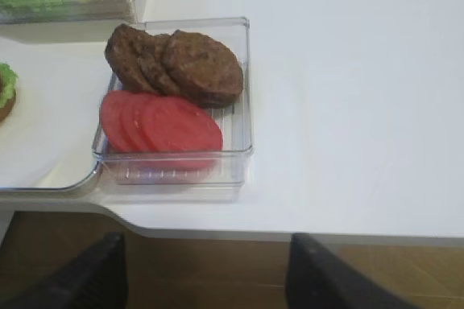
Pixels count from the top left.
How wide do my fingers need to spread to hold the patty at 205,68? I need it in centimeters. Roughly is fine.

9cm

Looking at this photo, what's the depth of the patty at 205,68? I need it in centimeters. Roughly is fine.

40cm

